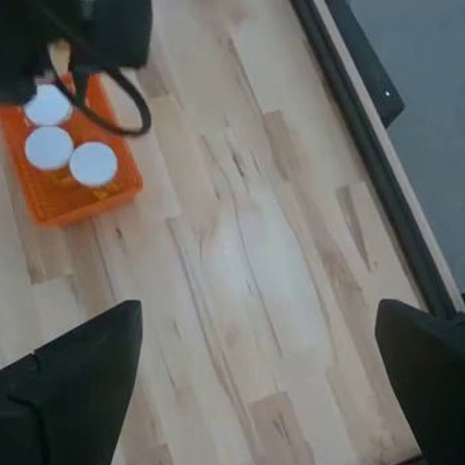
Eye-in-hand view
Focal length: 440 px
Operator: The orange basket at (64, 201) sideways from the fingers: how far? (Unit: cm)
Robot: Should be 18.0 cm to the left.
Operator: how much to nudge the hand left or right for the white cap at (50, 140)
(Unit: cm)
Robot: For the white cap at (50, 140): 17.6 cm to the left.
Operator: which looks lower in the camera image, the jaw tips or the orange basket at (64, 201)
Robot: In the camera image, the jaw tips appear lower than the orange basket at (64, 201).
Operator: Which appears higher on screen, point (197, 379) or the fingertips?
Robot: In the camera image, the fingertips appear higher than point (197, 379).
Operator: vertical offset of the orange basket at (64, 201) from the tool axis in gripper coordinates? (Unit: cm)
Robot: For the arm to point straight at the orange basket at (64, 201), its up/down shift in the end effector's frame is 6.9 cm down.
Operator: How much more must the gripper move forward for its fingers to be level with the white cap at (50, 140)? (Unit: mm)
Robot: The white cap at (50, 140) is 335 mm ahead.
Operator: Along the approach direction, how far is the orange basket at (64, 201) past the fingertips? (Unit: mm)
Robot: The orange basket at (64, 201) is 366 mm ahead.
